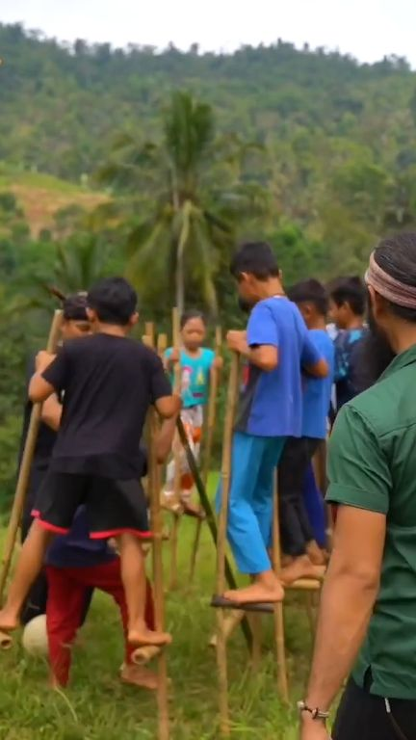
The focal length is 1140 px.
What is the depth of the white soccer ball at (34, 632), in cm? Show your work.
Endpoints: (39, 615), (41, 657)
Real span ≈ 18.7 cm
Span in the image = √((41 - 39)² + (657 - 615)²) = 42 px
Distance from the camera = focal length · real span / span in the image = 1140 · 18.7 / 42 = 507.6 cm
